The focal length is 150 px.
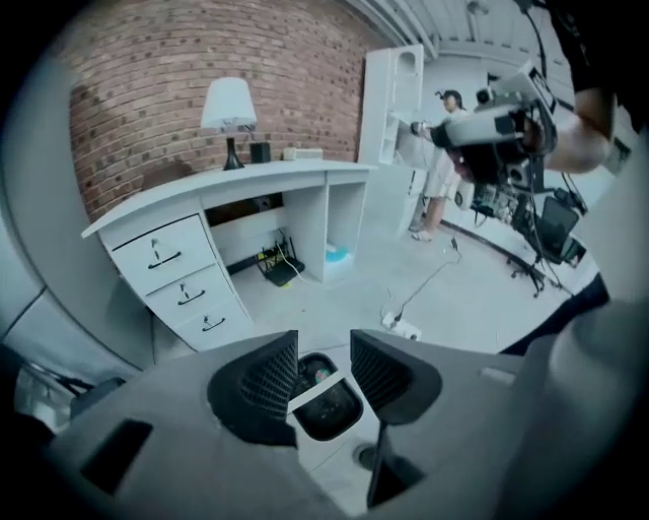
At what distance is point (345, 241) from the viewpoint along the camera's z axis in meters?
1.18

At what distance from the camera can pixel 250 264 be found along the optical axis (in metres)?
1.17

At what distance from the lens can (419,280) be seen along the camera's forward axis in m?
1.09

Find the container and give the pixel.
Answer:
(328, 404)

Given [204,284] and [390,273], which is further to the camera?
[390,273]

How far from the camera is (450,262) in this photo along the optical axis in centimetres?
129.4

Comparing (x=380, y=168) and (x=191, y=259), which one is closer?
(x=191, y=259)

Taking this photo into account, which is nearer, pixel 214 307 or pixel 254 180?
pixel 254 180

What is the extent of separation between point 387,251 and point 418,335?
2.852ft

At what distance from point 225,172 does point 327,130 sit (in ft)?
3.45

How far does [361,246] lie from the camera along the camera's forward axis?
1.47 meters

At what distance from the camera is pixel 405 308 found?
0.88m

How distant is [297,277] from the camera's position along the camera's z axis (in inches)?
43.02

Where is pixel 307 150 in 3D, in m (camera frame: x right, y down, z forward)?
(-0.115, -0.726, 0.927)

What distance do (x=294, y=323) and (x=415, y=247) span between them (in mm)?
1408

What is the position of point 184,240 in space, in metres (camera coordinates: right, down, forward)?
(-0.425, -0.050, 0.367)

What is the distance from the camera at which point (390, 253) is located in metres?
1.39

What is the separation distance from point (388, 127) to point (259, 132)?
1.27m
